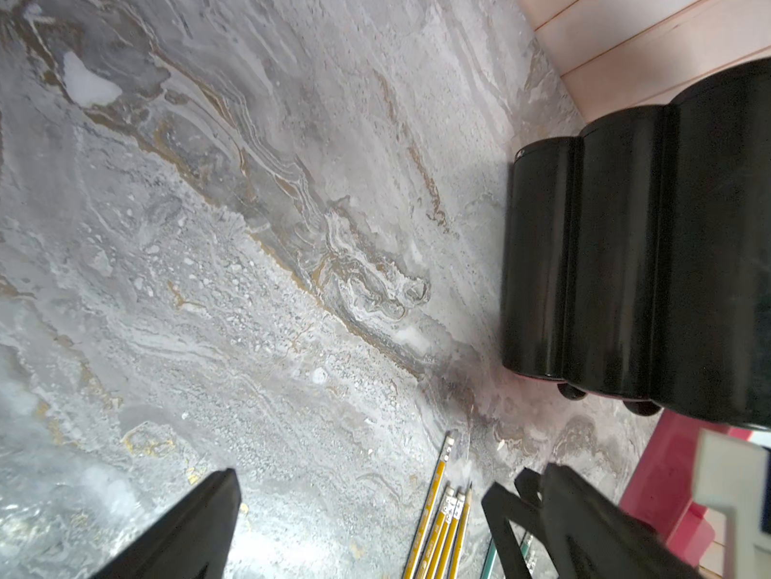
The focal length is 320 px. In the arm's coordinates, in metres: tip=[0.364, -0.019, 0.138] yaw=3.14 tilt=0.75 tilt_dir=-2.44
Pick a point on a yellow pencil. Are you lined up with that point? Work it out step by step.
Yellow pencil: pixel (432, 507)
Spot straight below the gripper: (271, 384)
Offset right in the picture: about 0.132 m
Offset up in the picture: about -0.119 m
Picture right, in the arm's axes = (cos(yaw), sin(yaw)) = (cos(3.14), sin(3.14)) = (-1.000, 0.002)
Picture up, in the arm's axes = (-sin(yaw), cos(yaw)) = (-0.002, -1.000)
Move = offset right * picture right + offset up * picture up = 0.132 * (-1.000, 0.002) + (-0.119) * (-0.002, -1.000) = (-0.132, 0.119) m
New position = tip + move = (0.364, -0.019) + (-0.132, 0.119) = (0.232, 0.100) m
Length of the move = sqrt((-0.132)^2 + 0.119^2) = 0.178 m
Lined up (within 0.02 m)? 0.178 >= 0.02, so no
